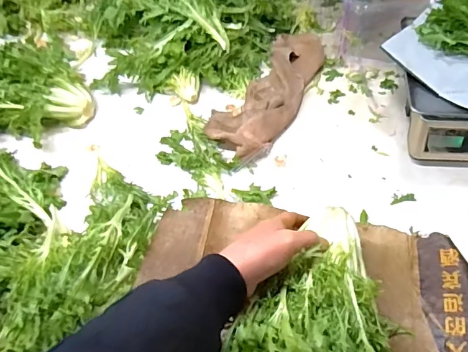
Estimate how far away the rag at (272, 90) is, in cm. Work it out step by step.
Opposite edges: (319, 38), (225, 147)
True span ~ 27.5 cm
Span in pixels = sqrt((319 - 225)**2 + (147 - 38)**2) = 144 px
Focal length ~ 420 px
Distance from the camera = focal length * true span / span in pixels = 420 * 27.5 / 144 = 80.2 cm
